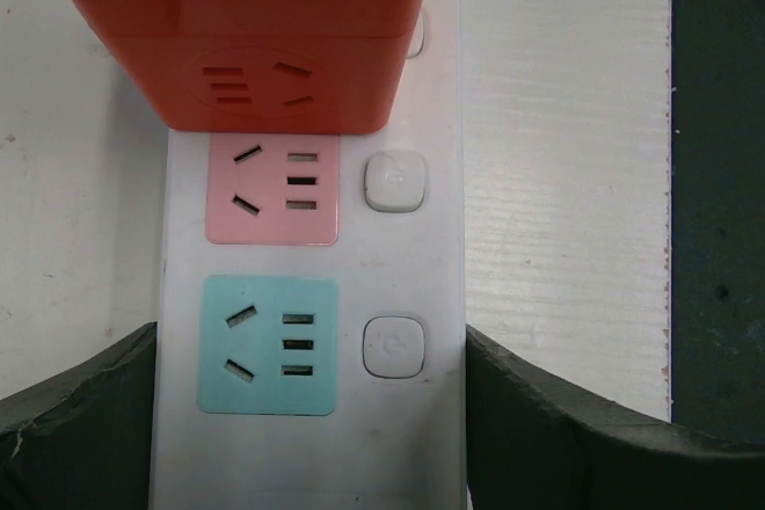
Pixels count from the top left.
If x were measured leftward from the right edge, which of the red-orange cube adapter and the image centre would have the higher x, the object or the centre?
the object
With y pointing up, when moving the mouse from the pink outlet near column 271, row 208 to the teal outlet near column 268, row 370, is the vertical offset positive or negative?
negative
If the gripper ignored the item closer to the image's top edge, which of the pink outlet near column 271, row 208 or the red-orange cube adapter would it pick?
the pink outlet
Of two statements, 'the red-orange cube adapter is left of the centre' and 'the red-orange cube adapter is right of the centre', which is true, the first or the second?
the first
